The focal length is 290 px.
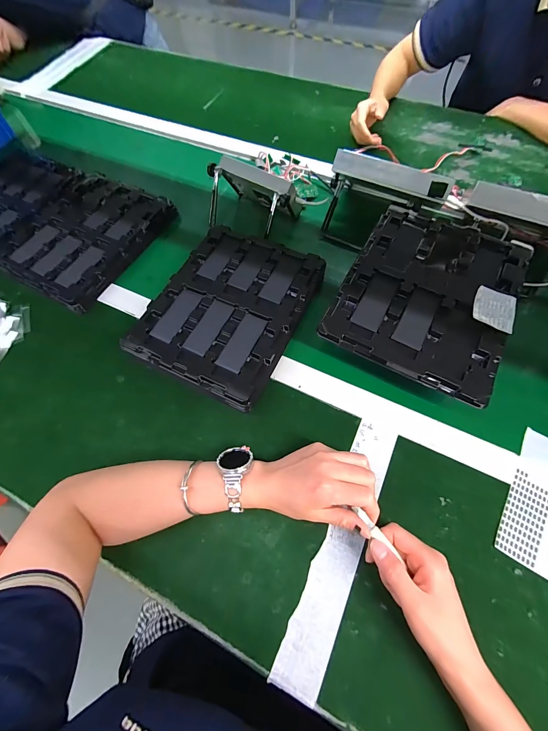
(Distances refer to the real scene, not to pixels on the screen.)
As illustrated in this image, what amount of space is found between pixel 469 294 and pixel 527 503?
27.1 cm

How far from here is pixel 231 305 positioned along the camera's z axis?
454 mm

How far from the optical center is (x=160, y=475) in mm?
345

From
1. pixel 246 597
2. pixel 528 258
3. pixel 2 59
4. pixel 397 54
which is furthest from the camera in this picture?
pixel 2 59

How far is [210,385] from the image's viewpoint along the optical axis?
1.320 ft

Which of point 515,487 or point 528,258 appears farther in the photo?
point 528,258

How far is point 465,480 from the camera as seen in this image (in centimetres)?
37.3

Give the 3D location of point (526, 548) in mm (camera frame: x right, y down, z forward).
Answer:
(290, 211, 338)

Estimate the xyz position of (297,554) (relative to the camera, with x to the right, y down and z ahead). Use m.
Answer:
(0.027, 0.224, 0.347)

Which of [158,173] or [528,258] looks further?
[158,173]

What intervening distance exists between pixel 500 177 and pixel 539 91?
0.226 m

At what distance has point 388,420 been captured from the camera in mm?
406

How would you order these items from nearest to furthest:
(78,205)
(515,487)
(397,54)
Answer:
(515,487)
(78,205)
(397,54)

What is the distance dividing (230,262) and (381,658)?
1.796 feet

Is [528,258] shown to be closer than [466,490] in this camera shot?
No

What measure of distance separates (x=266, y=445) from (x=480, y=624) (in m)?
0.299

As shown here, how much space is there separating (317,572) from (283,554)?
42 millimetres

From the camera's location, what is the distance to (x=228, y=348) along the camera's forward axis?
42.4 cm

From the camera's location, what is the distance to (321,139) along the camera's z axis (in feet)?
2.220

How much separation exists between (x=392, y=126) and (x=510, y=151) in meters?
0.252

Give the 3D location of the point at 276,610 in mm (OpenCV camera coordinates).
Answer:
(3, 272, 326)

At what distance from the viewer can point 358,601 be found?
12.84 inches

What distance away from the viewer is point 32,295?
0.514 metres
